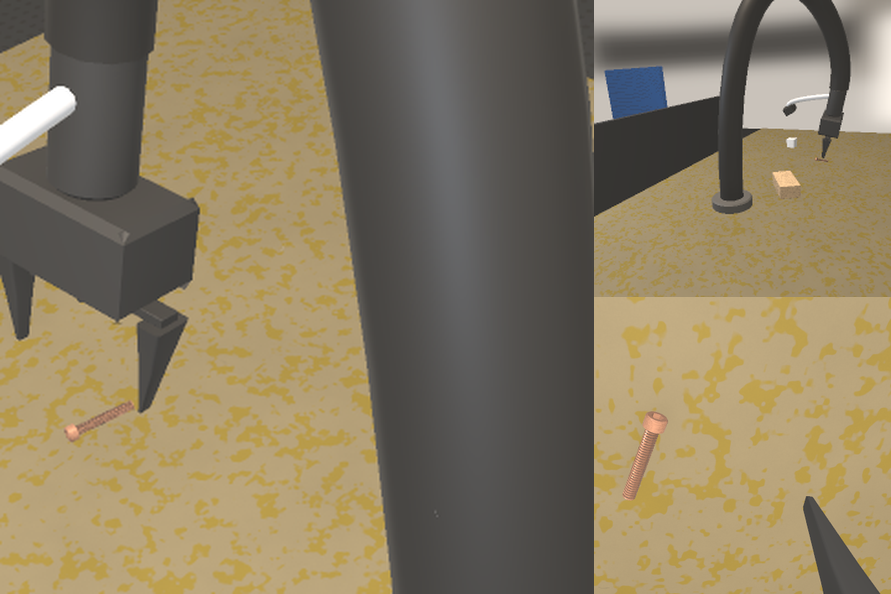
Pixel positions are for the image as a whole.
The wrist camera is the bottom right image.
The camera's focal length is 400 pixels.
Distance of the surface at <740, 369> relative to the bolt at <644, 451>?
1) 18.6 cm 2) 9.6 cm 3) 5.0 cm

3

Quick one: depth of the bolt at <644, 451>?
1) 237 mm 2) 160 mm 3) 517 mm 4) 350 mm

2

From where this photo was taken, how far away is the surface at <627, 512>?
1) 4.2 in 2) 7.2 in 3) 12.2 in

2

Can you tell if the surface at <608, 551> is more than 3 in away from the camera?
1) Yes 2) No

1

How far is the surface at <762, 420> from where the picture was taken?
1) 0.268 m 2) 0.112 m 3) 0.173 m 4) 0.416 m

3

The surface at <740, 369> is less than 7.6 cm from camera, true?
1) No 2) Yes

1

